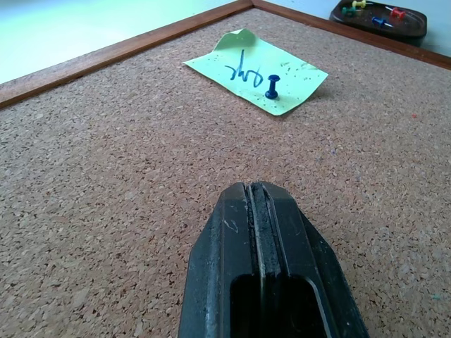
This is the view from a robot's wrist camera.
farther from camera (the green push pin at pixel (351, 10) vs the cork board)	The green push pin
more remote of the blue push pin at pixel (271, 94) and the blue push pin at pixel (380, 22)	The blue push pin at pixel (380, 22)
